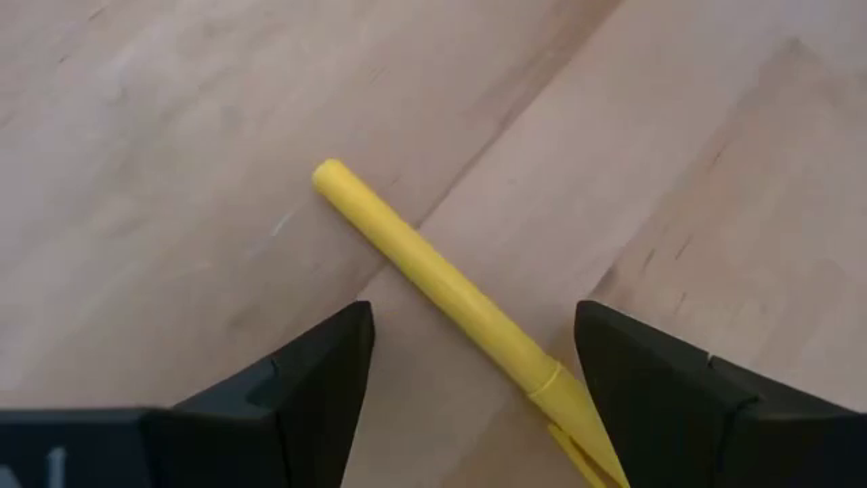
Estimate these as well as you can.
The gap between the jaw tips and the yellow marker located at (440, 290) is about 1.4 cm.
